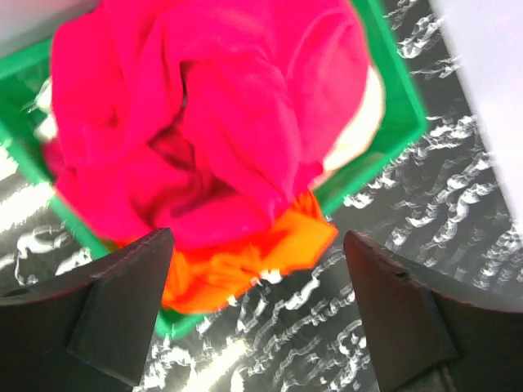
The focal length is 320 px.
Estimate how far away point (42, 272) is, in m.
0.284
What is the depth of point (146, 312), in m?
0.118
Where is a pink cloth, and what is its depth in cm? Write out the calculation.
Location: (209, 167)
Endpoints: (58, 124), (344, 124)
Size in the image = 344 - 58 = 286 px
Actual size ~ 22.5 cm
Depth = focal length * actual size / size in the image = 320 * 22.5 / 286 = 25.2 cm
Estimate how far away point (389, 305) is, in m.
0.102
